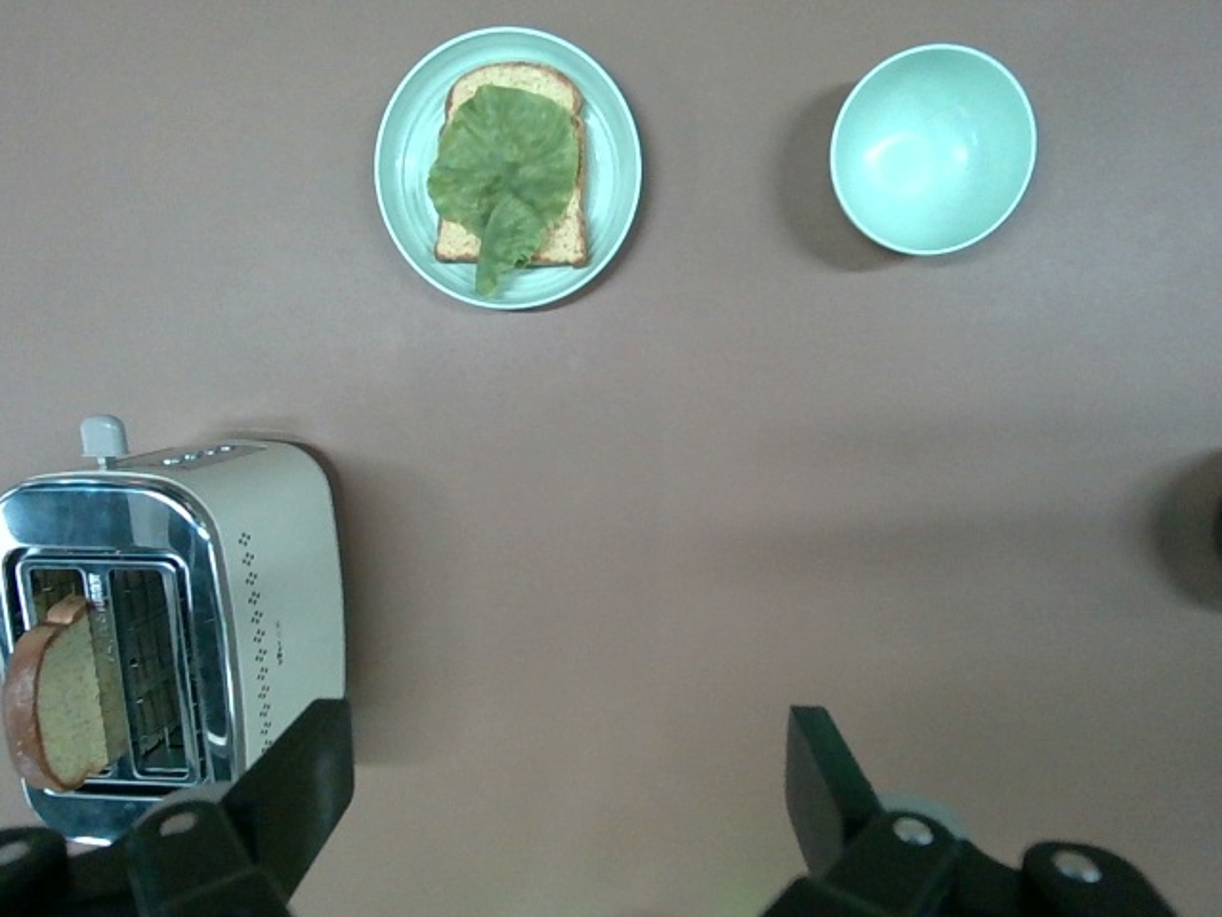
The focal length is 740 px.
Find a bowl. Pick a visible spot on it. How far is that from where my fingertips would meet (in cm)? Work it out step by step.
Where the fingertips would meet: pixel (570, 746), depth ≈ 16.4 cm
Bowl: pixel (936, 128), depth ≈ 52.9 cm
Forward = object depth - fingertip depth = 52.9 - 16.4 = 36.5 cm
Right of the fingertips ≈ 24.0 cm
Down from the fingertips ≈ -30.5 cm
Total distance = √(forward² + right² + down²) = √(36.5² + 24.0² + (-30.5)²) = 53.3 cm
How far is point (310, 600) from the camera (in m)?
0.555
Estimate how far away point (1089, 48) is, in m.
0.525
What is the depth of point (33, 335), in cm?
61.2
